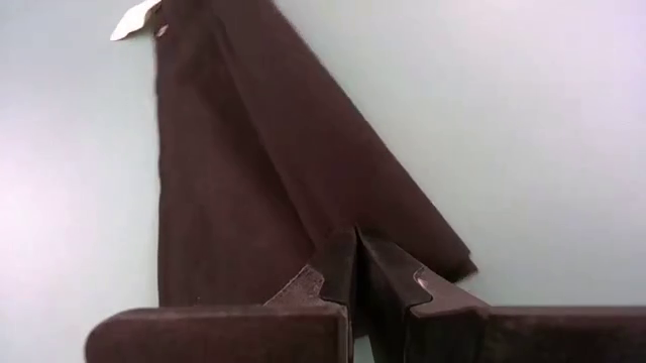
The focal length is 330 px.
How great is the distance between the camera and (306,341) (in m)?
0.036

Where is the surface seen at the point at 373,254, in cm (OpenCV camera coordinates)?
(1.2, 1.8, 8.3)

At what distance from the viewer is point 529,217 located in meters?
0.116

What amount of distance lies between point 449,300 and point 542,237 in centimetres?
7.6

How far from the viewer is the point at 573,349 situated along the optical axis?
36 millimetres

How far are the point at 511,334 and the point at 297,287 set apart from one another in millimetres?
40

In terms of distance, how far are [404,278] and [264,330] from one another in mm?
41

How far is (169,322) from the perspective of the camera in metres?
0.036

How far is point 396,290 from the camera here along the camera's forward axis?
0.212 feet

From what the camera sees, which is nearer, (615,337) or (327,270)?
(615,337)

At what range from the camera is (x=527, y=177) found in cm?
12.0

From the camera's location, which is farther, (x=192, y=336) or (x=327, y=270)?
(x=327, y=270)

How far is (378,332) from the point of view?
0.080m

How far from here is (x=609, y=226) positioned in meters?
0.110

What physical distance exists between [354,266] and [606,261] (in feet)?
0.296

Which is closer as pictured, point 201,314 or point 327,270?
point 201,314

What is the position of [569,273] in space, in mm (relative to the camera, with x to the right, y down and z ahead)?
(81, 30, 108)
